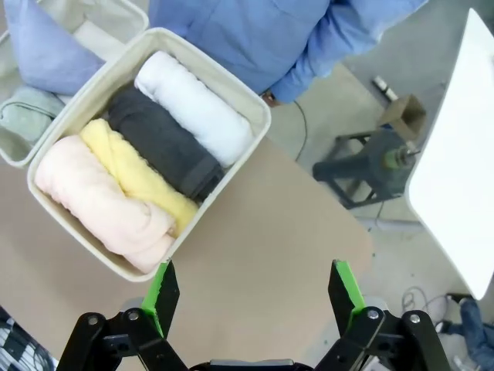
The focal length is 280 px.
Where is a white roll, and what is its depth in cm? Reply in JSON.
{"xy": [193, 107], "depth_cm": 38.8}
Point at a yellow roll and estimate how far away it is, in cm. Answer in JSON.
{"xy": [138, 176], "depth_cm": 37.0}
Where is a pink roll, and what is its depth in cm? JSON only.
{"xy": [100, 204], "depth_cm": 30.4}
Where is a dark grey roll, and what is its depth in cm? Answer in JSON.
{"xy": [162, 144], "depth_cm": 37.7}
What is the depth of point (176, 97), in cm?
38.3
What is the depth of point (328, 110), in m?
1.580
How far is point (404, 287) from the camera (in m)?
1.683
